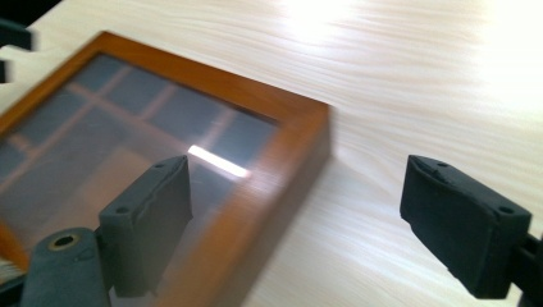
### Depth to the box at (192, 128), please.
Maybe 21.5 centimeters.

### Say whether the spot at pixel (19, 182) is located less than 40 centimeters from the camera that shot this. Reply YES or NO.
YES.

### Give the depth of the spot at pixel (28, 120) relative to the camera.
Its depth is about 25.2 centimeters.

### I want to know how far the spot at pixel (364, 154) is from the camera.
Roughly 21.7 centimeters.

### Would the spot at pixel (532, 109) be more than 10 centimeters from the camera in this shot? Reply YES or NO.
YES.

